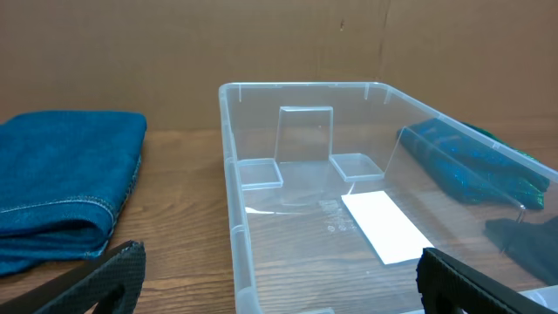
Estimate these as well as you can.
To grab the white label, do I steer left or right? Answer in a sentence.

To line up with the white label, the gripper must shift right.

What distance is the container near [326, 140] from the robot's fingertips? Answer in a sentence.

Measured from the fingertips, the container is 40.4 cm away.

Work out how far the denim near [71, 151] is from the camera's viewpoint. Answer in a sentence.

The z-distance from the camera to the denim near [71, 151] is 38.4 cm.

Would the gripper have to move left or right to meet the denim near [71, 151]? Answer in a sentence.

To center on the denim near [71, 151], the arm must translate left.

Forward distance along the gripper's axis, fingertips to the white label? Answer in a sentence.

The approach depth from the fingertips to the white label is about 19.1 cm.

